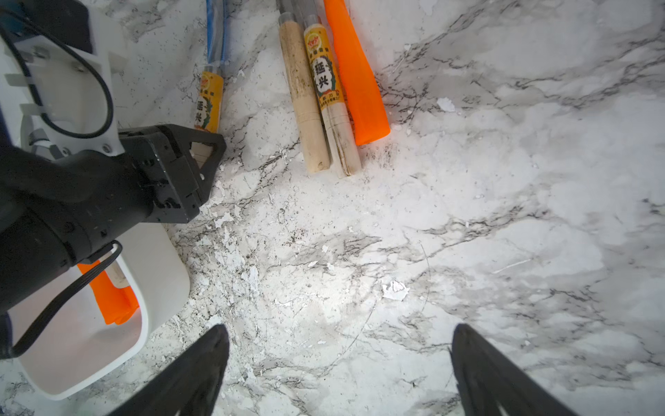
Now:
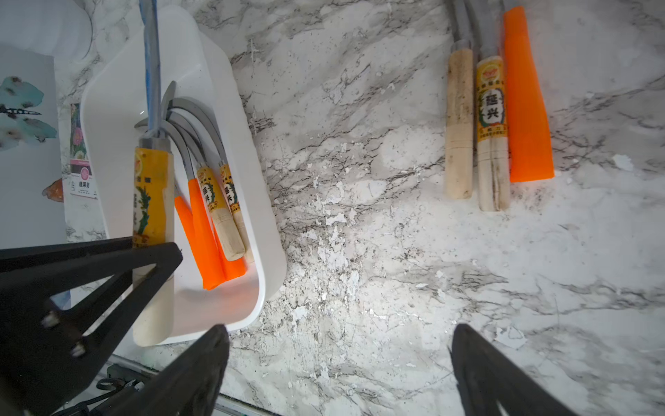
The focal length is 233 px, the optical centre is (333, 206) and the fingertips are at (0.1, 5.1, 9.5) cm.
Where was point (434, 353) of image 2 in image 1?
[338, 324]
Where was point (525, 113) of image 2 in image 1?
[354, 75]
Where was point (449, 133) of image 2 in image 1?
[294, 110]
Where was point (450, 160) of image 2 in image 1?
[301, 136]
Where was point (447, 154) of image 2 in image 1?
[299, 130]
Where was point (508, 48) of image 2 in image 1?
[329, 13]
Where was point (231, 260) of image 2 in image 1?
[121, 288]
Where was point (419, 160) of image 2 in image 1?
[282, 142]
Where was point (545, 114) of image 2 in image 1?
[372, 73]
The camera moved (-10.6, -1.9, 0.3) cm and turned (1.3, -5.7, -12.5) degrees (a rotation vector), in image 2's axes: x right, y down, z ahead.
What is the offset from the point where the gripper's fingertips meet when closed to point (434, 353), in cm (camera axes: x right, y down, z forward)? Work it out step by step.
Same point in image 1: (338, 324)
Lens distortion: small
Corrected for the turn = (338, 324) rotated by (-1.3, 5.7, 12.5) degrees = (335, 332)
Parallax in x = 335 - 434 = -99 px
Pixels from centre = 335 - 333 = 2 px
Depth = (focal length * move right - pixels from centre * move ahead) / parallax = (233 * (-10.6) - 2 * 0.3) / (-99) = (-2469.8 - 0.6) / (-99) = -2470.4 / (-99) = 25.0 cm
Right of the camera: about 10.8 cm
Down from the camera: about 14.7 cm
From the fingertips = (right, down, depth) - fingertips = (10.8, 14.7, 25.0) - (0.1, 5.1, 9.5) = (10.7, 9.6, 15.5) cm
Between the fingers? no
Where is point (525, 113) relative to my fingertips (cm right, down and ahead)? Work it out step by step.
Same point in image 1: (354, 75)
Lens distortion: small
Corrected for the turn = (354, 75) rotated by (-1.3, 5.7, 12.5) degrees = (405, 90)
Parallax in x = 405 - 525 = -120 px
Pixels from centre = 405 - 333 = 72 px
Depth = (focal length * move right - pixels from centre * move ahead) / parallax = (233 * (-10.6) - 72 * 0.3) / (-120) = (-2469.8 - 21.6) / (-120) = -2491.4 / (-120) = 20.8 cm
Right of the camera: about 17.1 cm
Down from the camera: about -7.8 cm
From the fingertips = (right, down, depth) - fingertips = (17.1, -7.8, 20.8) - (0.1, 5.1, 9.5) = (17.0, -12.9, 11.3) cm
Between the fingers? no
